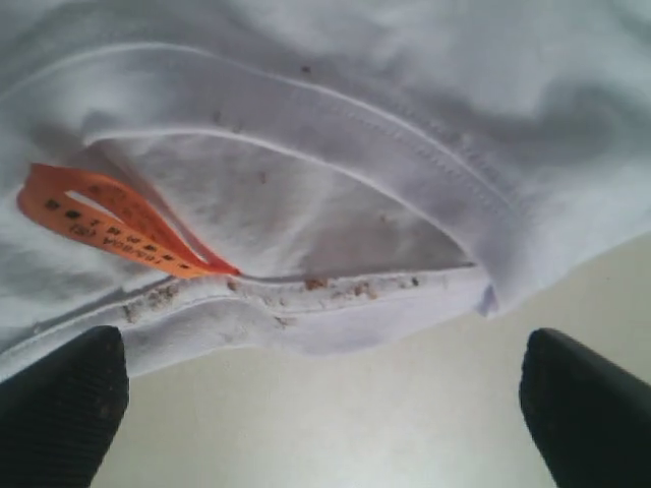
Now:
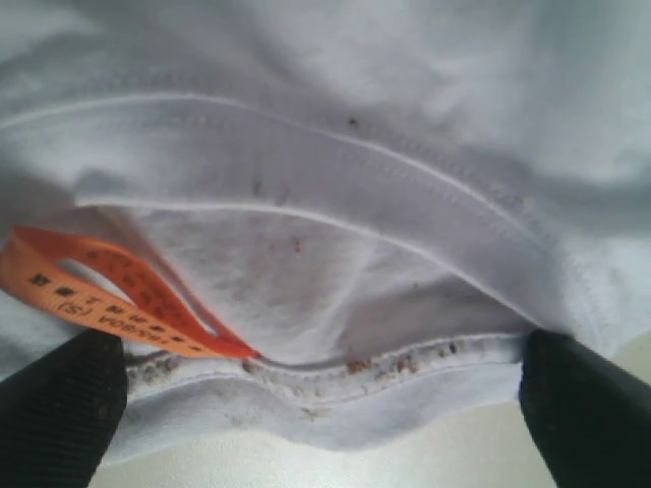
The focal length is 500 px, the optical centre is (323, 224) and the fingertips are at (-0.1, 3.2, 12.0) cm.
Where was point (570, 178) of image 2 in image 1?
[501, 112]
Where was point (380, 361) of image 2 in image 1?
[337, 283]
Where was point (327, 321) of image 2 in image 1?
[288, 242]
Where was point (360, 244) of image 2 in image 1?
[318, 177]
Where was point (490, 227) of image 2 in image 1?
[432, 160]
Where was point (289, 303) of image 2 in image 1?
[255, 225]
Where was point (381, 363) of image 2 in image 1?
[338, 285]
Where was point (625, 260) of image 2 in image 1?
[558, 190]
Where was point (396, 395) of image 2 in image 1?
[357, 315]
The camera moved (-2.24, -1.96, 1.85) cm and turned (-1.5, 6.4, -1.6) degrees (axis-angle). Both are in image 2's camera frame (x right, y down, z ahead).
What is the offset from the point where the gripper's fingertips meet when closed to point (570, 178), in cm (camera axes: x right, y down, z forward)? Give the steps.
Match in image 1: (501, 112)
Lens distortion: small
Corrected for the turn = (501, 112) rotated by (1.5, -6.4, 1.6) degrees = (444, 106)
Shift in x = 444 - 570 = -126 px
Pixels from centre = 444 - 323 = 121 px
Depth = (focal length * move right - pixels from centre * move ahead) / shift = (500 * (-2.24) - 121 * 1.85) / (-126) = (-1120 - 223.85) / (-126) = -1343.85 / (-126) = 10.7 cm
Right of the camera = (x - centre x) * depth / focal length = (570 - 323) * 10.7 / 500 = 5.3 cm
Down from the camera = (y - centre y) * depth / focal length = (178 - 224) * 10.7 / 500 = -1.0 cm
Offset = (right, down, depth) - fingertips = (5.3, -1.0, 10.7) - (-0.1, 3.2, 12.0) = (5.4, -4.2, -1.3) cm
Is that point where the fingertips would close? no
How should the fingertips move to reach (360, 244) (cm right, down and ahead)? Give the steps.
Match in image 1: (318, 177)
Lens distortion: small
Corrected for the turn = (318, 177) rotated by (1.5, -6.4, 1.6) degrees = (263, 162)
Shift in x = 263 - 360 = -97 px
Pixels from centre = 263 - 323 = -60 px
Depth = (focal length * move right - pixels from centre * move ahead) / shift = (500 * (-2.24) - (-60) * 1.85) / (-97) = (-1120 - (-111)) / (-97) = -1009 / (-97) = 10.4 cm
Right of the camera = (x - centre x) * depth / focal length = (360 - 323) * 10.4 / 500 = 0.8 cm
Down from the camera = (y - centre y) * depth / focal length = (244 - 224) * 10.4 / 500 = 0.4 cm
Offset = (right, down, depth) - fingertips = (0.8, 0.4, 10.4) - (-0.1, 3.2, 12.0) = (0.9, -2.8, -1.6) cm
Is that point where the fingertips would close? no
